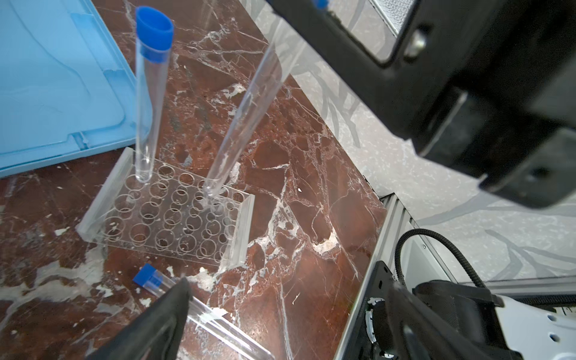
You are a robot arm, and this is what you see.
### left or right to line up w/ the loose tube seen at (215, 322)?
left

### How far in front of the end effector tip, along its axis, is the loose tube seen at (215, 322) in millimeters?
59 millimetres

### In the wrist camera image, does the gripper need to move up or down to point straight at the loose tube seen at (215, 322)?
down

